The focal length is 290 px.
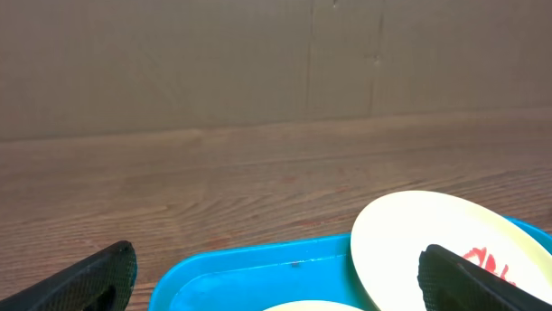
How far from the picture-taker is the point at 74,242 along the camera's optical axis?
1.097 feet

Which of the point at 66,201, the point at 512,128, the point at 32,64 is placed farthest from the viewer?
the point at 512,128

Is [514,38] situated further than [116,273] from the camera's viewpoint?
Yes

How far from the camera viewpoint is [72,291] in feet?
0.221

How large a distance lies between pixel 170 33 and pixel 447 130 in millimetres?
567

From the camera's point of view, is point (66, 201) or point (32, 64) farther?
point (32, 64)

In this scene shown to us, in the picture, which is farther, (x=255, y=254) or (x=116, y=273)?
(x=255, y=254)

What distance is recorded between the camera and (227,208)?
0.384m

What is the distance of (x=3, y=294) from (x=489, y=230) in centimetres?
48.4

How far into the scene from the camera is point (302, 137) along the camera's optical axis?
22.32 inches

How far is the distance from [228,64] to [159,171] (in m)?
0.240

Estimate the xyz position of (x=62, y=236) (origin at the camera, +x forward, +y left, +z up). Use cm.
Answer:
(34.3, 25.0, -9.5)

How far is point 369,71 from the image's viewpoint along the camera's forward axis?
613 mm

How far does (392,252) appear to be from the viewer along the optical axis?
29.5cm

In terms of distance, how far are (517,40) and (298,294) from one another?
0.736 metres

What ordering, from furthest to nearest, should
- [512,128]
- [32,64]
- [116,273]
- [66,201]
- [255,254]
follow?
[512,128]
[32,64]
[66,201]
[255,254]
[116,273]

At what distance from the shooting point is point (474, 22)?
1.978ft

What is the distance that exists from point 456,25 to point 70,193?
765 mm

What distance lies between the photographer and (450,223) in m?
0.320

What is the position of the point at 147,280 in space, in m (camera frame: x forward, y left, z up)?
(0.288, 0.126, -0.123)

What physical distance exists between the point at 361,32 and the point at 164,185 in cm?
46.3

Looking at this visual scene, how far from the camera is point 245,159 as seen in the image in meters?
0.496

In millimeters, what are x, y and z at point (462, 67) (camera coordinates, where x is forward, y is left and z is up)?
(642, -414, 196)
